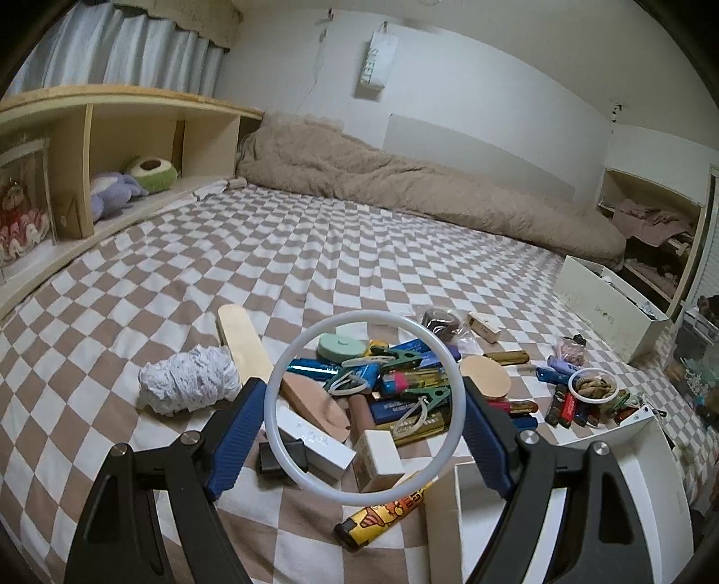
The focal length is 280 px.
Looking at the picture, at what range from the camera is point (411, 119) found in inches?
41.52

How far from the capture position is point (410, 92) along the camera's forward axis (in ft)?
3.218

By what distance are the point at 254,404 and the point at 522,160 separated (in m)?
1.592

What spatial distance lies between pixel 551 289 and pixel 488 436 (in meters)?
0.754

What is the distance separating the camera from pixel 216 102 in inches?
22.70

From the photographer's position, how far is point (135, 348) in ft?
0.661

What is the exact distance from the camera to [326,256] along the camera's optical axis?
51.5 cm

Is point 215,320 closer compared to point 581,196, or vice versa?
point 215,320

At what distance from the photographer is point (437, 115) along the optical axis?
103.7cm

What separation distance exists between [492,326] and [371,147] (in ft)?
3.261

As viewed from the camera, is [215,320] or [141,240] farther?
[141,240]

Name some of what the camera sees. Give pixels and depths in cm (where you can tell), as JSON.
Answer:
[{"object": "white tray", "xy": [633, 483]}, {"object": "white box", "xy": [314, 442], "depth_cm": 17.2}, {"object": "yellow lighter", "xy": [386, 516], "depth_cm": 13.8}, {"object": "white ring", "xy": [364, 406]}]

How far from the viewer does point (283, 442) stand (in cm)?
16.1

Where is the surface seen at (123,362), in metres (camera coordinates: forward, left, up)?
(0.183, 0.215, -0.050)

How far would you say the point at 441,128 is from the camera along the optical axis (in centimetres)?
106.9

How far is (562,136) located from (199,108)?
1.716 m

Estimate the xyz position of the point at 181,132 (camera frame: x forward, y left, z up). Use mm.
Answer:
(754, 686, 690)

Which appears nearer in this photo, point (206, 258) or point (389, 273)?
point (206, 258)
